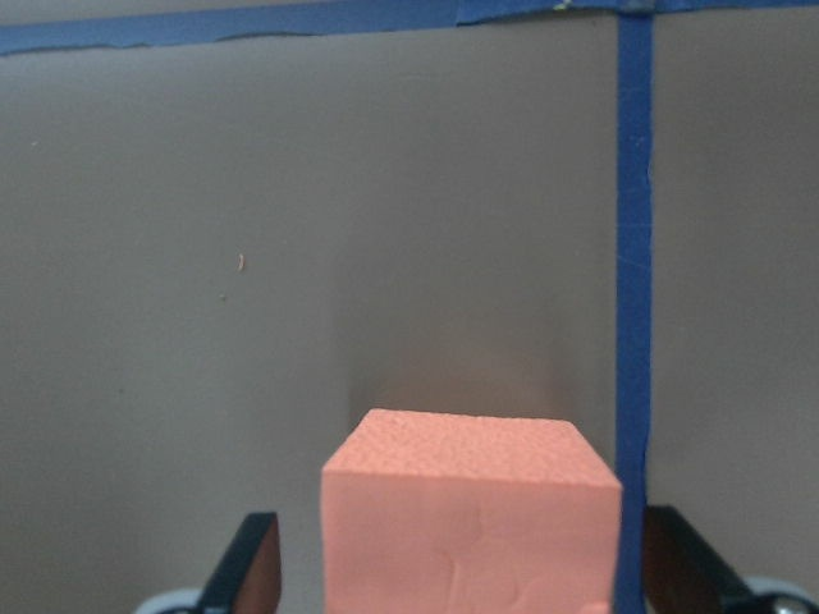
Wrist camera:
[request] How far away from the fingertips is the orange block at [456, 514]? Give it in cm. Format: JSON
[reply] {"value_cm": 4.7}
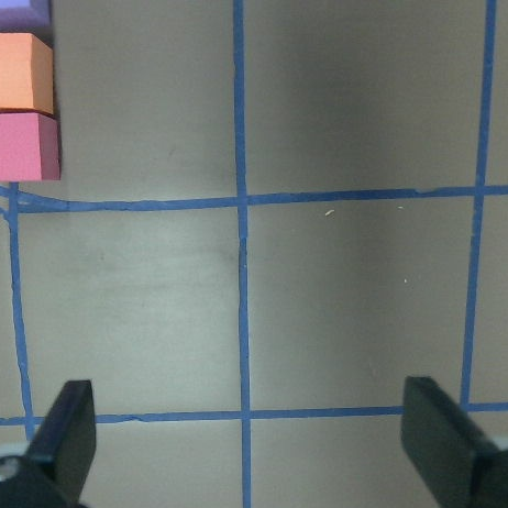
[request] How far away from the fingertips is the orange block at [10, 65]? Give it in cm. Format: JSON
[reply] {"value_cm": 40.0}
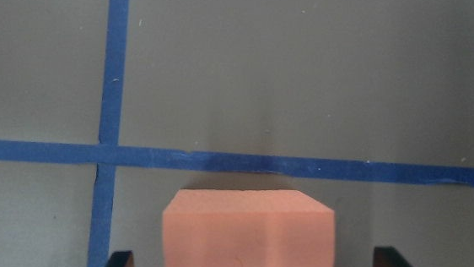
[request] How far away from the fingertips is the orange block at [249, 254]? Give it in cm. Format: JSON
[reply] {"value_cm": 3.0}
